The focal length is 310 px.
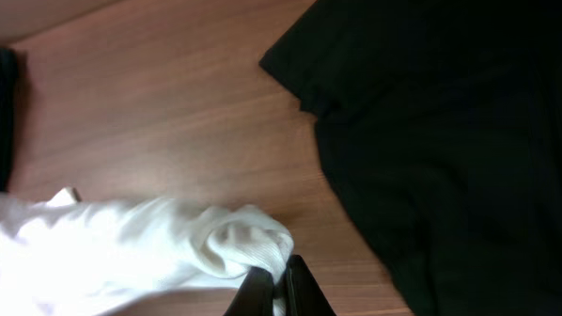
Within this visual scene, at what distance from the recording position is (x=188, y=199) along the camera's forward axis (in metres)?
0.40

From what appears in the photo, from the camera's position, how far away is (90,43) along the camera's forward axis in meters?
0.50

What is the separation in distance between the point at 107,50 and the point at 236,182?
0.32 meters

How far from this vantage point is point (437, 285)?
11.69 inches

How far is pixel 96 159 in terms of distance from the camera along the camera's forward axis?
0.45 meters

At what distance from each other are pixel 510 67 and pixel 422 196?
163 millimetres

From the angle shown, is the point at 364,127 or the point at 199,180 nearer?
the point at 364,127

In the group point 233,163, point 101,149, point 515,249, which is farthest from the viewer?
point 101,149

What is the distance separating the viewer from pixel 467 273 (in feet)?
0.96

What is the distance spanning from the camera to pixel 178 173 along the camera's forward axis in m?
0.41

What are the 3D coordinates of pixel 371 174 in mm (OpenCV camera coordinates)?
(100, 18, 335)

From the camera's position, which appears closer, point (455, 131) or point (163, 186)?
point (455, 131)

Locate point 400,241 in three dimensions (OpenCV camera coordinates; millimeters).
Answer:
(125, 87, 316)

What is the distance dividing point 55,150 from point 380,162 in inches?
19.11

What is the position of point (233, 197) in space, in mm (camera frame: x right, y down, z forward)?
(-59, 50, 382)

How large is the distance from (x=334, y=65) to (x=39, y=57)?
514 mm

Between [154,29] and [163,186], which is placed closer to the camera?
[163,186]

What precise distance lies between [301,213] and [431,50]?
0.774 feet

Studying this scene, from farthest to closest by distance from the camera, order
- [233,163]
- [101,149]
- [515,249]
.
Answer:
[101,149]
[233,163]
[515,249]

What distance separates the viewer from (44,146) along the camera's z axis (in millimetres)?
487

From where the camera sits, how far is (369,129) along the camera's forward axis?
0.34 metres

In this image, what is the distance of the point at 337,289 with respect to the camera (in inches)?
13.01

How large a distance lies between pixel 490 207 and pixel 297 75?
254mm
